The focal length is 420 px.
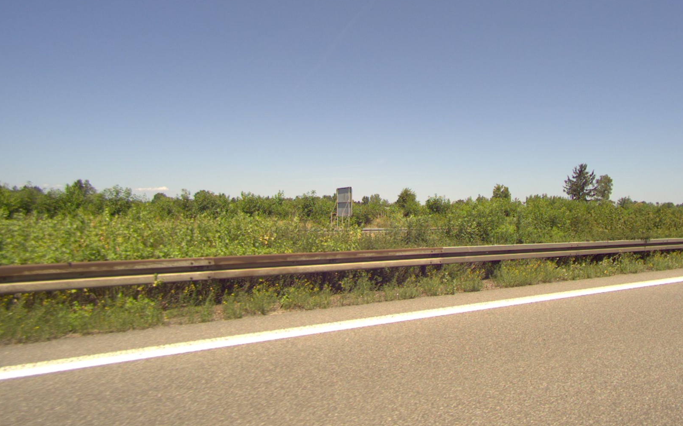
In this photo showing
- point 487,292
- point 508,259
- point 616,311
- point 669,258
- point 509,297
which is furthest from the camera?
point 669,258

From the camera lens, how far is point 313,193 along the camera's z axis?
1463 inches

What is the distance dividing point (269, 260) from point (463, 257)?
372 cm

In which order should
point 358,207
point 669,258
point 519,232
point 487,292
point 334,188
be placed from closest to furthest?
point 487,292 → point 519,232 → point 669,258 → point 334,188 → point 358,207

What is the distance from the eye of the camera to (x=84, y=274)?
527 centimetres

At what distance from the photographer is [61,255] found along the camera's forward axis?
5.28 m

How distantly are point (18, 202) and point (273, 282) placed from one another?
1088 inches

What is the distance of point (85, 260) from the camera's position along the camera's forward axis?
517cm

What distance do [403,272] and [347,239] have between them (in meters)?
1.19

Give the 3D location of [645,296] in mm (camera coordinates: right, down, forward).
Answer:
(5001, 1320, 6609)

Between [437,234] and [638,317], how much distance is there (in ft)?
14.4

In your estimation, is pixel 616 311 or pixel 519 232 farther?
pixel 519 232

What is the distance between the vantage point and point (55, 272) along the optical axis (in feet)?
16.8

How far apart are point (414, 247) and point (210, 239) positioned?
335 cm

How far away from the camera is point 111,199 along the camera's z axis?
1199 inches

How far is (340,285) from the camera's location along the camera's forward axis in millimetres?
6705

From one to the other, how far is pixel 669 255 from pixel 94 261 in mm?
12802

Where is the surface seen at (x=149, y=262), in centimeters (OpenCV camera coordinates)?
(-239, 59, 544)

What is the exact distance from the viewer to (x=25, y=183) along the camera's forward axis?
2864 cm

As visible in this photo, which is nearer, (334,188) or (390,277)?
(390,277)

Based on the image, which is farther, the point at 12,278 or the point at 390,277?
the point at 390,277

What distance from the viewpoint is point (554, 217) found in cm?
1084

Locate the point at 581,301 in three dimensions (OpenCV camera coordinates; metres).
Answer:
(3.73, 1.32, 6.31)
